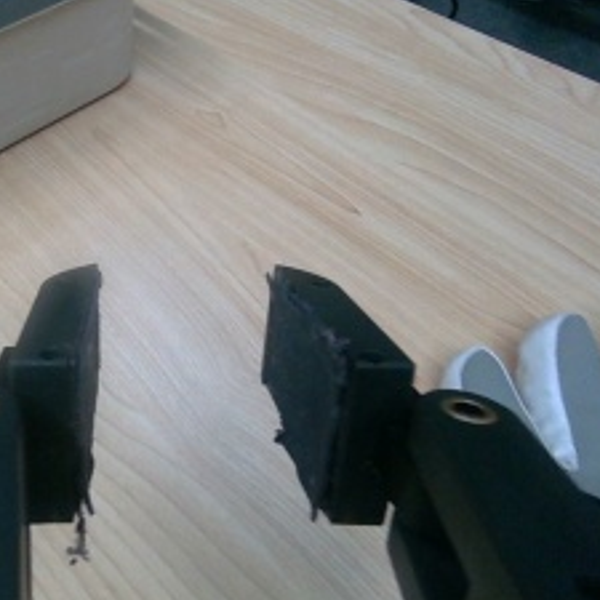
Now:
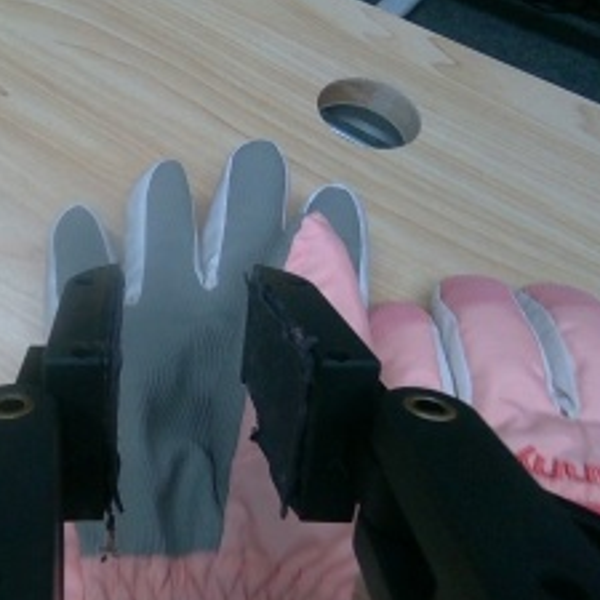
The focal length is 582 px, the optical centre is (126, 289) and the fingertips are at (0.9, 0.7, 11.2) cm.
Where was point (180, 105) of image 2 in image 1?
[537, 241]
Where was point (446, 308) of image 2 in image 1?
out of view
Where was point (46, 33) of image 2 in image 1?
[387, 153]
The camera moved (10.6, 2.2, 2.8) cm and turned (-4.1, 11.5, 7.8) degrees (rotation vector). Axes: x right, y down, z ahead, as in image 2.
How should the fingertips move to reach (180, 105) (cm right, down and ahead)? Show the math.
Match in image 1: (537, 241)
Lens distortion: small
With the camera's turn undone = (537, 241) rotated by (4.1, -11.5, -7.8) degrees = (374, 163)
Shift in x = 374 - 180 = 194 px
Pixels from centre = 374 - 126 = 248 px
Depth = (focal length · move right - pixels from centre · move ahead) / shift = (582 · 10.6 - 248 · 2.8) / 194 = (6169.2 - 694.4) / 194 = 5474.8 / 194 = 28.2 cm
Right of the camera = (x - centre x) · depth / focal length = (180 - 126) · 28.2 / 582 = 2.6 cm
Down from the camera = (y - centre y) · depth / focal length = (105 - 289) · 28.2 / 582 = -8.9 cm
Offset = (right, down, depth) - fingertips = (2.6, -8.9, 28.2) - (0.9, 0.7, 11.2) = (1.7, -9.6, 17.0) cm
Is that point where the fingertips would close? no
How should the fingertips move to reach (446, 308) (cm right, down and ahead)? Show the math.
Match in image 1: out of view, so can't triangulate
Estimated depth ≈ 19.8 cm
Right of the camera = (x - centre x) · depth / focal length = (446 - 126) · 19.8 / 582 = 10.9 cm
Down from the camera = (y - centre y) · depth / focal length = (308 - 289) · 19.8 / 582 = 0.6 cm
Offset = (right, down, depth) - fingertips = (10.9, 0.6, 19.8) - (0.9, 0.7, 11.2) = (10.0, -0.1, 8.6) cm
Is that point where the fingertips would close? no
